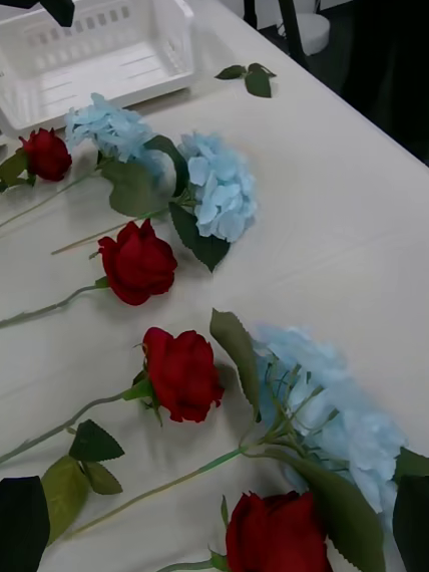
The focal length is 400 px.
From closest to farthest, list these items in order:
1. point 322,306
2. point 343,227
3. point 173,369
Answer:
point 173,369 < point 322,306 < point 343,227

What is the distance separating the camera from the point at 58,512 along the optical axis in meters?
0.330

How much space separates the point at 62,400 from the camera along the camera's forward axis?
0.408 meters

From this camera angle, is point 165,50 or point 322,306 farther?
point 165,50

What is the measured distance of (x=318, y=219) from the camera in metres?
0.508

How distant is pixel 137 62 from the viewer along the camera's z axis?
2.680ft

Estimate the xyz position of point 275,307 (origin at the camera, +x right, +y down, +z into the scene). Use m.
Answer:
(0.068, 0.024, 0.440)

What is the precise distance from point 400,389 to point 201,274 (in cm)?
24.8

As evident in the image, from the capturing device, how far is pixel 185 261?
1.630 ft

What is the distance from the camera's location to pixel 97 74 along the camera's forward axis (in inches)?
31.80

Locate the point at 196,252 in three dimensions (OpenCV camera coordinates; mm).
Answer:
(-20, -39, 462)

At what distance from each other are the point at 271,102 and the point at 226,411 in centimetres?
53.5

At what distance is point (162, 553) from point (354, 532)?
156 mm

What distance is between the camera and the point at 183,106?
2.326ft

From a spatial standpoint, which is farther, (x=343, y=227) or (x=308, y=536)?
(x=343, y=227)

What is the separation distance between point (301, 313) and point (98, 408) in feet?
0.773

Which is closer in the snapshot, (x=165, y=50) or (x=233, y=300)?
(x=233, y=300)

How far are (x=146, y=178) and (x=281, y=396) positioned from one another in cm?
36.5

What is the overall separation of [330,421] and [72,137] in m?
0.478

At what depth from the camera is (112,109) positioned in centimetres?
52.3

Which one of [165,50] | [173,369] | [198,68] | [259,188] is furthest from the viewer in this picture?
[165,50]

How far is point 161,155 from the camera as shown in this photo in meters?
0.580

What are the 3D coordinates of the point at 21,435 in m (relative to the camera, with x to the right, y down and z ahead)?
(-0.196, 0.151, 0.392)
